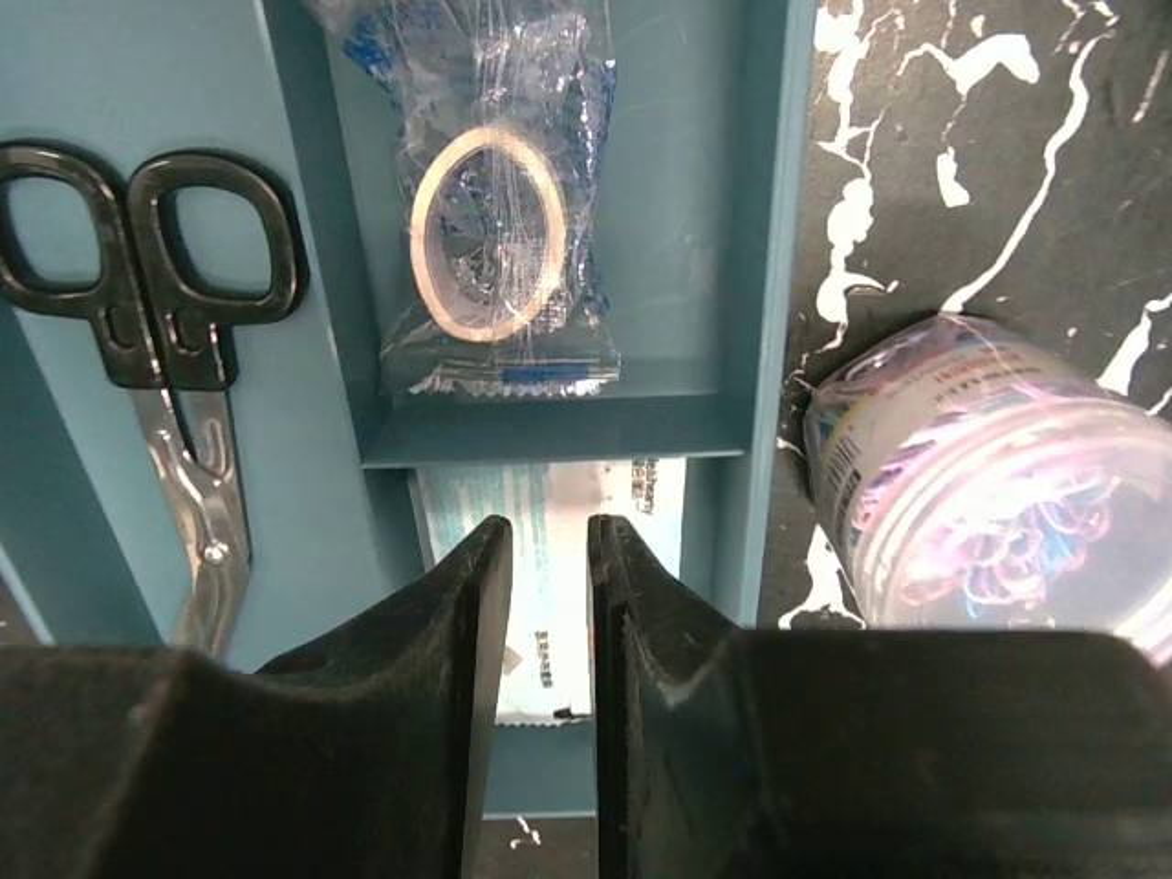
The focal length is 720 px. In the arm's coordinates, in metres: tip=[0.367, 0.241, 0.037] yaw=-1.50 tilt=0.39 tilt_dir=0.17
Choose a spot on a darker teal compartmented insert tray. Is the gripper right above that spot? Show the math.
Darker teal compartmented insert tray: at (132, 81)
Going straight down, the gripper lands at: (554, 476)
Error right in the image ≈ -0.072 m
Error up in the image ≈ 0.082 m
Image right, in the arm's axes = (cos(yaw), sin(yaw)) = (cos(-1.50), sin(-1.50)) = (0.071, -0.997)
Image up, in the arm's axes = (-sin(yaw), cos(yaw)) = (0.997, 0.071)
Move = error right × image right + error up × image up = -0.072 × (0.071, -0.997) + 0.082 × (0.997, 0.071) = (0.077, 0.078) m
Goal = tip + move = (0.367, 0.241) + (0.077, 0.078) = (0.444, 0.319) m
Distance to move = √(0.077² + 0.078²) = 0.110 m
Lined up (within 0.02 m)? 0.110 ≥ 0.02, so no
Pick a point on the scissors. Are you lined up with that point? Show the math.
Scissors: at (160, 321)
Going straight down, the gripper lands at: (554, 476)
Error right in the image ≈ -0.077 m
Error up in the image ≈ 0.039 m
Image right, in the arm's axes = (cos(yaw), sin(yaw)) = (cos(-1.50), sin(-1.50)) = (0.071, -0.997)
Image up, in the arm's axes = (-sin(yaw), cos(yaw)) = (0.997, 0.071)
Move = error right × image right + error up × image up = -0.077 × (0.071, -0.997) + 0.039 × (0.997, 0.071) = (0.033, 0.080) m
Goal = tip + move = (0.367, 0.241) + (0.033, 0.080) = (0.400, 0.321) m
Distance to move = √(0.033² + 0.080²) = 0.087 m
Lined up (within 0.02 m)? 0.087 ≥ 0.02, so no
